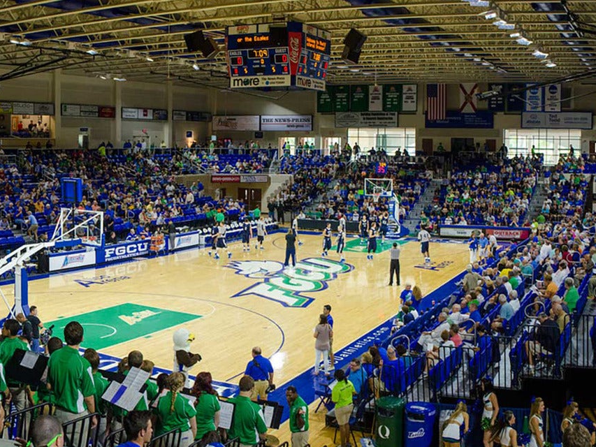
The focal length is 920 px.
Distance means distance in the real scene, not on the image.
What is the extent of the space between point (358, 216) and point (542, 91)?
542 inches

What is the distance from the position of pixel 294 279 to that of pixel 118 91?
23.6m

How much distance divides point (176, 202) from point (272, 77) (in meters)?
17.2

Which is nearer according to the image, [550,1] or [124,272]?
[550,1]

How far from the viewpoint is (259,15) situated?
22532 mm

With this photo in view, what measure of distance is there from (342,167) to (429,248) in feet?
46.2

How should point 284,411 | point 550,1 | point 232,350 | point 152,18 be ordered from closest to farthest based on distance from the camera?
point 284,411 → point 232,350 → point 550,1 → point 152,18

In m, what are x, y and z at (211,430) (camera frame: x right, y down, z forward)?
(-0.68, 1.64, 7.26)

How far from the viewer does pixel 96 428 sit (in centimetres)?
739

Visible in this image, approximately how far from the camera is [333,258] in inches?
1193

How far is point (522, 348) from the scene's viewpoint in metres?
11.9

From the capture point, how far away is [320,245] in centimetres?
3409

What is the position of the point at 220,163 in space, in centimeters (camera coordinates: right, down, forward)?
(-405, -312, 4796)

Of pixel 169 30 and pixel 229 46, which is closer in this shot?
pixel 229 46

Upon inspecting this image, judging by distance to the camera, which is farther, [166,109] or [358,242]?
[166,109]

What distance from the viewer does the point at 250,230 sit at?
33.9 m

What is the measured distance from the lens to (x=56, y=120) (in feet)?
142

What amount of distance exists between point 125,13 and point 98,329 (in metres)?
9.68

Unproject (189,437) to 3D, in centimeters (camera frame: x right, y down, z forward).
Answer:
(-88, 174, 745)

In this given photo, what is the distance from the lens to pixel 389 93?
4824 centimetres

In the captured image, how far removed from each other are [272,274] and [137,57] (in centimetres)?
1089

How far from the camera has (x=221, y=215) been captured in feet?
112

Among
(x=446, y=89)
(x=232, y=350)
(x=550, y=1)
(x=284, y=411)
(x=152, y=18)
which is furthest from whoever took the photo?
(x=446, y=89)
